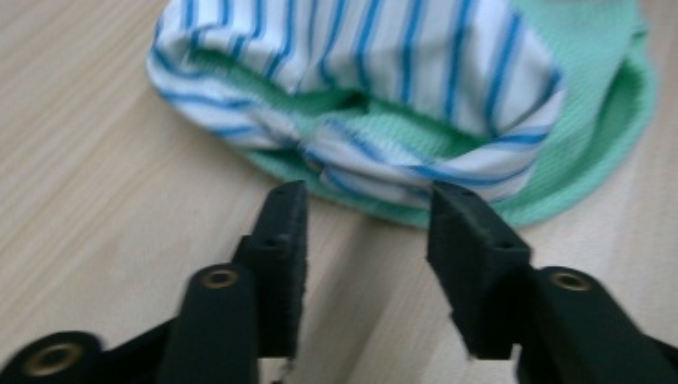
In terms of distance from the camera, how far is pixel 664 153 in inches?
6.07

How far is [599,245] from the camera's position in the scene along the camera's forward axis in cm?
14.0

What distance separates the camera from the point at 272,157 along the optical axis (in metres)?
0.138

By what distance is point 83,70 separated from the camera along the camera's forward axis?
0.542 ft

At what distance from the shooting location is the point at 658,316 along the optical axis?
0.131 metres

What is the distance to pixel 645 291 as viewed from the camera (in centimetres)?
13.4

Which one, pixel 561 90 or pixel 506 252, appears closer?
pixel 506 252

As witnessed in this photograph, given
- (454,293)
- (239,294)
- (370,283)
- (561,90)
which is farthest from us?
(370,283)

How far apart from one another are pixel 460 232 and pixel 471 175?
2.3 centimetres

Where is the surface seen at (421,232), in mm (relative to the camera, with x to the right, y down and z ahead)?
(29, 14, 141)

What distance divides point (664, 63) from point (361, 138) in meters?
0.149

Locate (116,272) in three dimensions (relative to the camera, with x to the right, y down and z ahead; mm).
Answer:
(-75, 27, 134)

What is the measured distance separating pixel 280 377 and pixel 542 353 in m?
0.083

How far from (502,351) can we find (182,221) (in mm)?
110

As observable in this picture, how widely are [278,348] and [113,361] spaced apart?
0.028 meters

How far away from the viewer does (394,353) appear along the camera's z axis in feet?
0.413

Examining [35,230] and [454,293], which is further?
[35,230]

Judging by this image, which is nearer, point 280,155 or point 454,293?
point 454,293

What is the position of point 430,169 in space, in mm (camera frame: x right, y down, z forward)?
(23, -6, 100)

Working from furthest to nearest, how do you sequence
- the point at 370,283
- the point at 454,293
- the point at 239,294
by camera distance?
the point at 370,283 → the point at 454,293 → the point at 239,294

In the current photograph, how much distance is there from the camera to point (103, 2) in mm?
180

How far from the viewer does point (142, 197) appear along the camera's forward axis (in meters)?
0.144

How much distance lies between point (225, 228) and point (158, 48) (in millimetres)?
65
